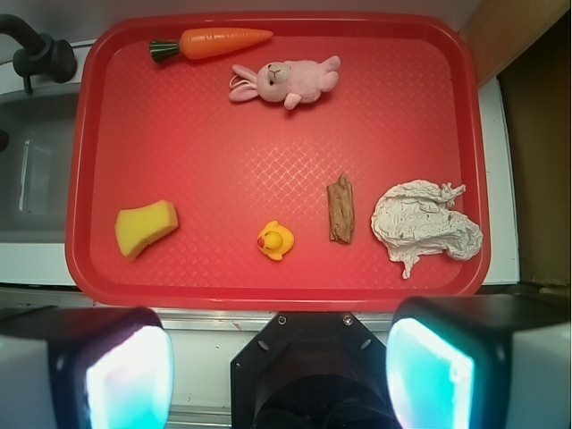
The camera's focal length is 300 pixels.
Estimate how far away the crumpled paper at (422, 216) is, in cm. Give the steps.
Real span ~ 7.5 cm
Opposite edges: (412, 181), (434, 254)
Span in pixels = sqrt((434 - 412)**2 + (254 - 181)**2) = 76 px
Depth = focal length * real span / span in pixels = 300 * 7.5 / 76 = 29.6 cm
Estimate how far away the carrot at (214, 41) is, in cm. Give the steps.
Real span ~ 13.8 cm
Opposite edges: (149, 50), (271, 35)
Span in pixels = sqrt((271 - 149)**2 + (50 - 35)**2) = 123 px
Depth = focal length * real span / span in pixels = 300 * 13.8 / 123 = 33.7 cm
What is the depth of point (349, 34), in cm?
32.1
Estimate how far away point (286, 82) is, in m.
0.300
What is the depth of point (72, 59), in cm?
33.2
